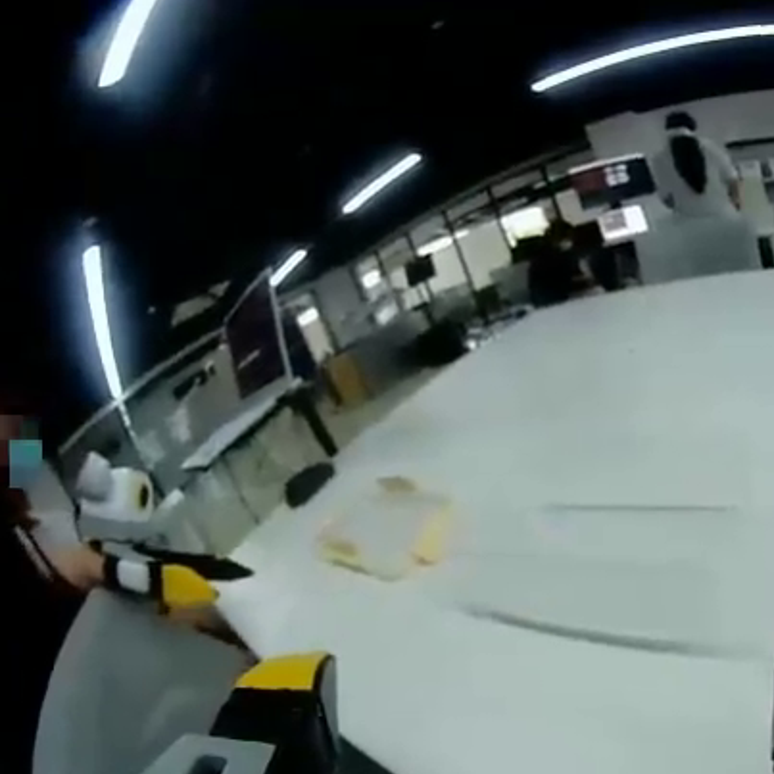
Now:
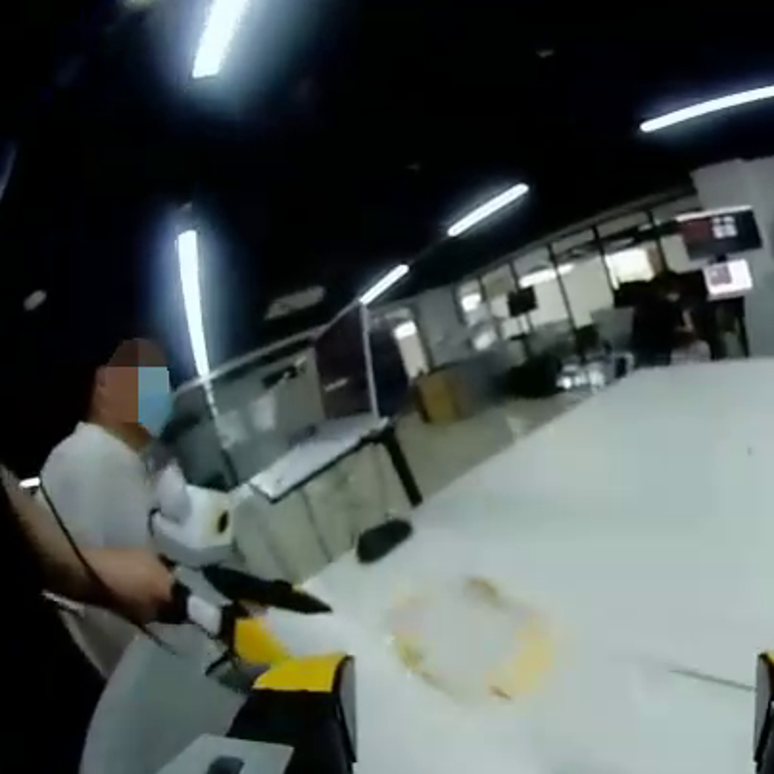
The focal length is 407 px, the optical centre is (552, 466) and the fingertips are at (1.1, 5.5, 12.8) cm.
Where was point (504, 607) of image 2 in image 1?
[422, 499]
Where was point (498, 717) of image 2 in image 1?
[422, 580]
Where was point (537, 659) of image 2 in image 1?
[453, 528]
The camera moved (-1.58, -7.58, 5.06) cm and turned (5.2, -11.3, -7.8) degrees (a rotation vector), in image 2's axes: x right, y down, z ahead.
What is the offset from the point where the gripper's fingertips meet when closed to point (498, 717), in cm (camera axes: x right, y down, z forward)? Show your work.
In image 1: (422, 580)
Lens distortion: too large to triangulate
Depth: about 25.2 cm
Right of the camera: about -3.9 cm
Down from the camera: about 18.1 cm
From the fingertips = (right, down, depth) - fingertips = (-3.9, 18.1, 25.2) - (1.1, 5.5, 12.8) = (-5.0, 12.6, 12.4) cm
Between the fingers? no
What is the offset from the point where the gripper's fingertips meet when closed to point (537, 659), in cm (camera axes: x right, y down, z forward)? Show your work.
In image 1: (453, 528)
Lens distortion: too large to triangulate
Depth: about 29.8 cm
Right of the camera: about -1.2 cm
Down from the camera: about 15.3 cm
From the fingertips = (right, down, depth) - fingertips = (-1.2, 15.3, 29.8) - (1.1, 5.5, 12.8) = (-2.3, 9.8, 17.0) cm
Between the fingers? no
